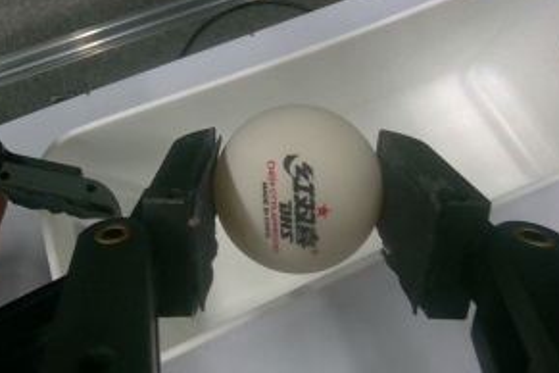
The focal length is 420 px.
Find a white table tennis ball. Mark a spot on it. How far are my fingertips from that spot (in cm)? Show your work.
Where the fingertips would meet: pixel (287, 166), depth ≈ 11.2 cm
White table tennis ball: pixel (298, 181), depth ≈ 8.4 cm
Ahead = object depth - fingertip depth = 8.4 - 11.2 = -2.8 cm
Right of the fingertips ≈ 0.0 cm
Down from the fingertips ≈ 0.1 cm
Total distance = sqrt(ahead^2 + right^2 + down^2) = sqrt((-2.8)^2 + 0.0^2 + 0.1^2) = 2.8 cm
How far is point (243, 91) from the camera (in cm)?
20.2
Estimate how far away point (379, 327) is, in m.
0.228
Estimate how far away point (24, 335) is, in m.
0.064
